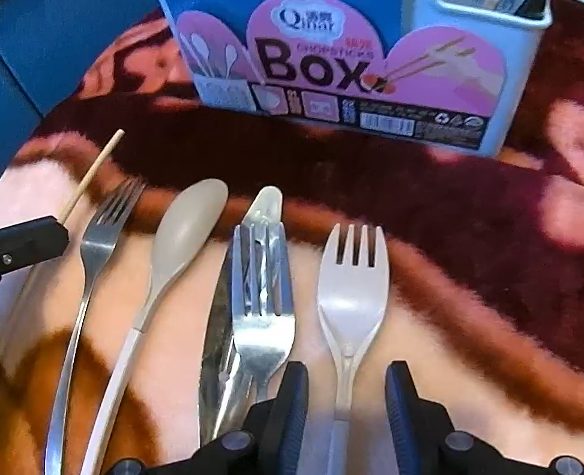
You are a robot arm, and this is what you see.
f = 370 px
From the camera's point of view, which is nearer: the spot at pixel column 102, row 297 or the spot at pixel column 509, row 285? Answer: The spot at pixel column 509, row 285 is closer.
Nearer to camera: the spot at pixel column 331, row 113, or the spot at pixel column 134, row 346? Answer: The spot at pixel column 134, row 346 is closest.
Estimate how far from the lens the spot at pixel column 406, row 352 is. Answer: I'd say 12.0cm.
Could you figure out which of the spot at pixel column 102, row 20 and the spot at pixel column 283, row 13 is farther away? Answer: The spot at pixel column 102, row 20 is the farther one.
